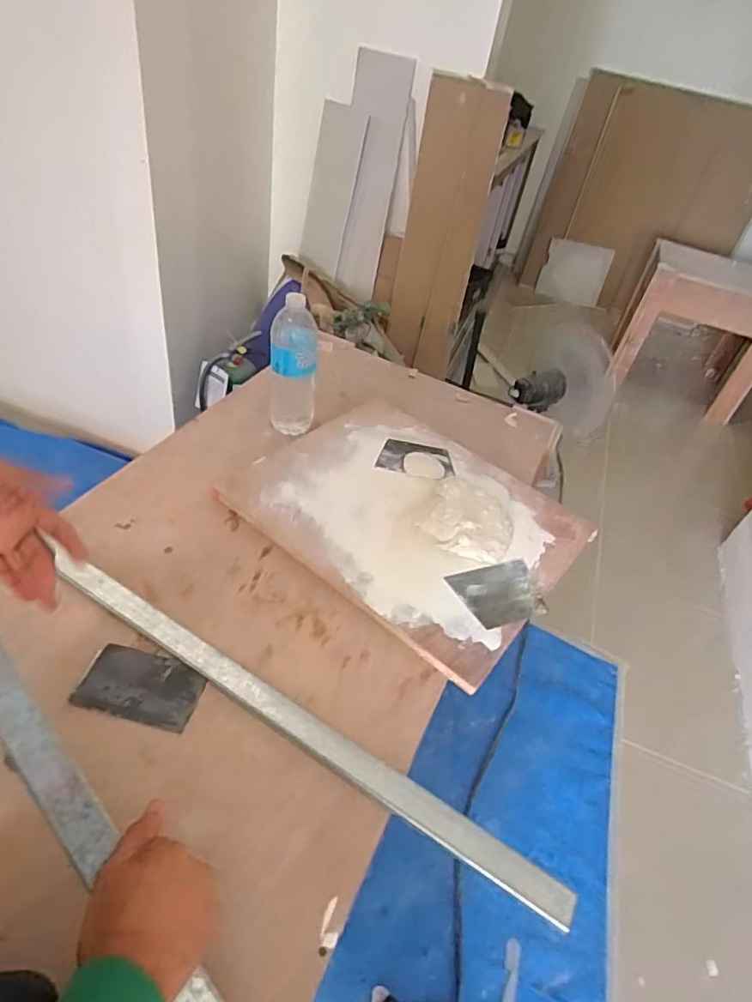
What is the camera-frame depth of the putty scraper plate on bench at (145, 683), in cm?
64.6
